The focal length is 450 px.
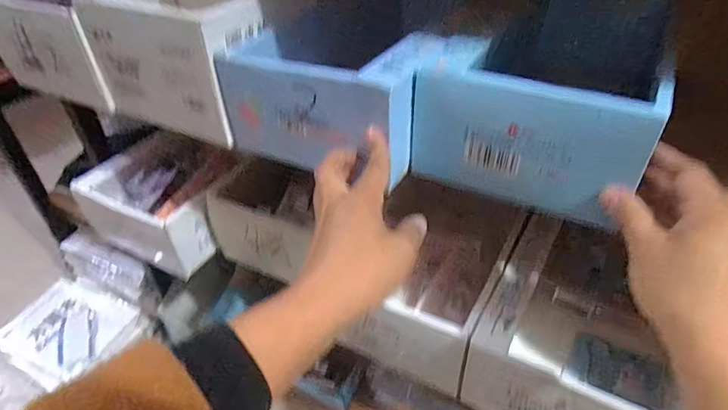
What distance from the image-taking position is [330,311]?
0.859ft

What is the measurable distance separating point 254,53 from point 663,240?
37.3 cm

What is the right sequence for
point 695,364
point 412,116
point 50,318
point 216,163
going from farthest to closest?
point 50,318, point 216,163, point 412,116, point 695,364

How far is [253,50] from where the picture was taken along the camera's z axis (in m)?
0.43

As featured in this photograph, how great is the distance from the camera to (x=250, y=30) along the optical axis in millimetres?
427

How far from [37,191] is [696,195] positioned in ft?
3.93

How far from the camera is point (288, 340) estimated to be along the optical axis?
248 mm

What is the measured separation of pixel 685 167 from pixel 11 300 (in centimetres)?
211.4

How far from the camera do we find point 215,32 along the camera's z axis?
39.3 centimetres

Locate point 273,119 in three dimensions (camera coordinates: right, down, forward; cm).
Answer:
(-8.3, -7.9, 41.1)

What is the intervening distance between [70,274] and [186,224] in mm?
633

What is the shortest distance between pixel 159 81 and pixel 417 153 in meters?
0.27

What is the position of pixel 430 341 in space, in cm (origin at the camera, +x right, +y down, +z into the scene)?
(6.8, 14.0, 45.7)

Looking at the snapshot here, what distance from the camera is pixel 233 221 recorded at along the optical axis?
2.082 ft

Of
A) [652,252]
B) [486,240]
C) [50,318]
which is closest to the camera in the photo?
[652,252]

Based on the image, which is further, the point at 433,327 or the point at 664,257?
the point at 433,327

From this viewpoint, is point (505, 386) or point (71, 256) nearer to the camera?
point (505, 386)

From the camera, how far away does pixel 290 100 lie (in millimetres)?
390

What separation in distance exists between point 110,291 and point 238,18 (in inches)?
34.72

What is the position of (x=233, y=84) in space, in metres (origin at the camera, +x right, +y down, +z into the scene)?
(-0.121, -0.112, 0.413)

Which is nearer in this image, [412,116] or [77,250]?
[412,116]

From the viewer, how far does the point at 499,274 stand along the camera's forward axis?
490 millimetres

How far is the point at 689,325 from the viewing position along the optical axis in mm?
256
